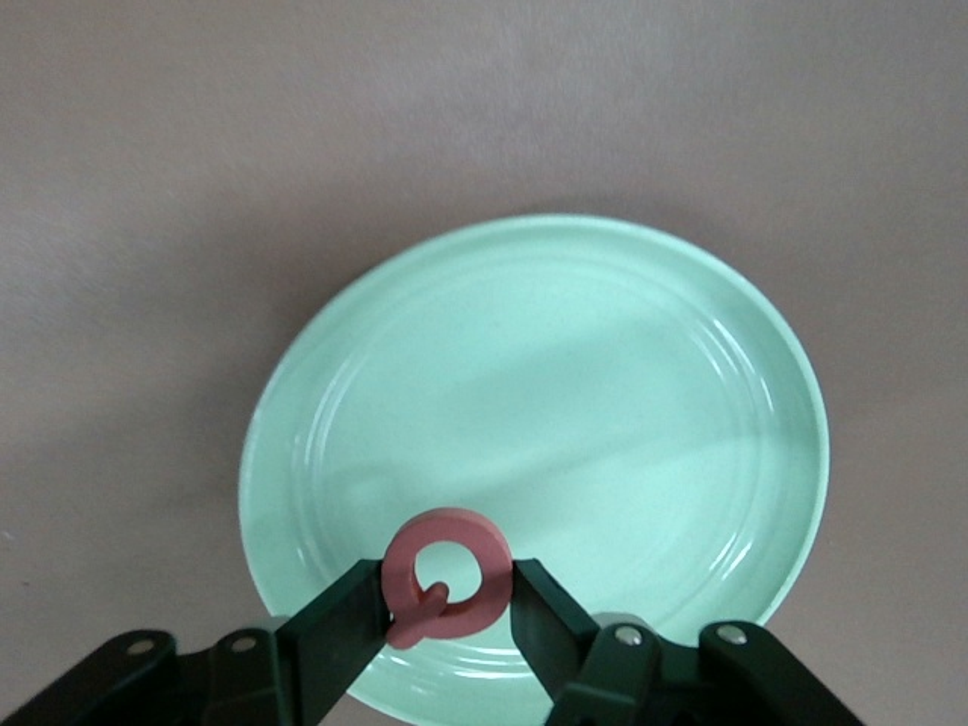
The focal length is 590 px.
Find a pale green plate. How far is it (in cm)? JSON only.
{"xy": [572, 378], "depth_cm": 20.6}
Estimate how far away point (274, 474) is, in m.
0.192
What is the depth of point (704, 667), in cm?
10.1
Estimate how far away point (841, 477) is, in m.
0.231
